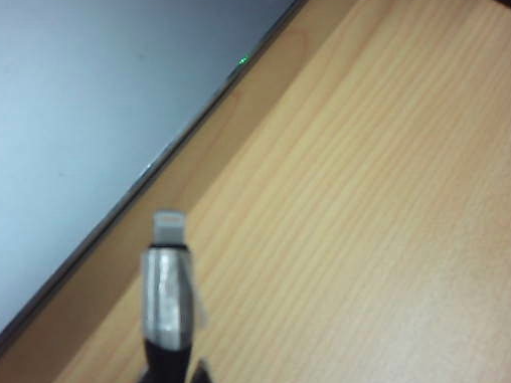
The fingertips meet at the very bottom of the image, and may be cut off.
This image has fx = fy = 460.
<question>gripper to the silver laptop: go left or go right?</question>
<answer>left</answer>
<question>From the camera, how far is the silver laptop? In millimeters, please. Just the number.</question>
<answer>181</answer>
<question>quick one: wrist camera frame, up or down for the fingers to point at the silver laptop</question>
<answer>up</answer>
